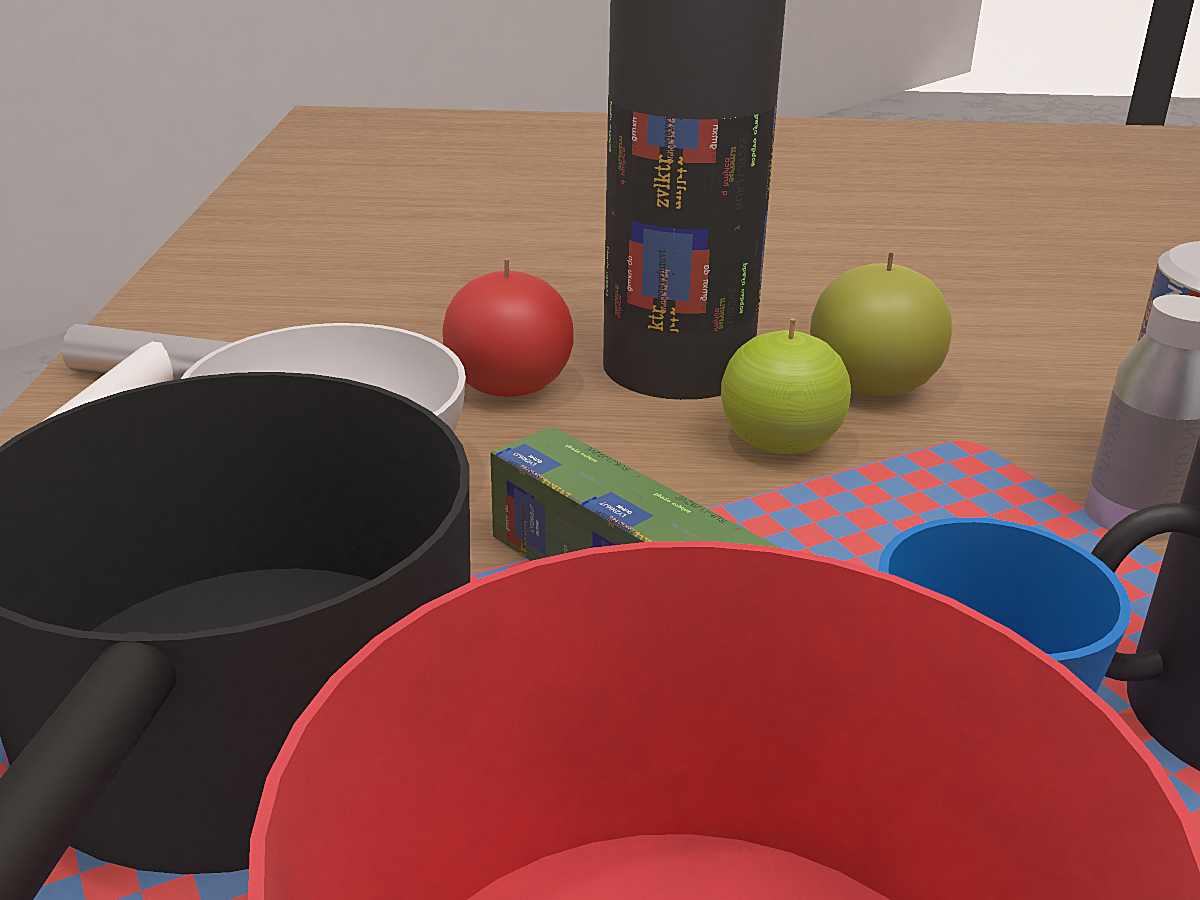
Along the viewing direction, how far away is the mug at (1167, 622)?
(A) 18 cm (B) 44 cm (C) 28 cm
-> B
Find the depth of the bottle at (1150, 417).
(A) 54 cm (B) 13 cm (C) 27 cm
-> A
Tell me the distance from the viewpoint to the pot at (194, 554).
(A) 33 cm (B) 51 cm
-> B
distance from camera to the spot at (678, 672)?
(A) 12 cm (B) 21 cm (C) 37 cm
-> C
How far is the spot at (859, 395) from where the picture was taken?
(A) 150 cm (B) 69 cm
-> B
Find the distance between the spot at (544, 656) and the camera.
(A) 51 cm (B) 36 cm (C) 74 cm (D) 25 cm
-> B
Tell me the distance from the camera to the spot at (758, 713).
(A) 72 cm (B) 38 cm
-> B
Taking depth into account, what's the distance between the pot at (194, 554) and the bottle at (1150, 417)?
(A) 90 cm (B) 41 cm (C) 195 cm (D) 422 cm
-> B
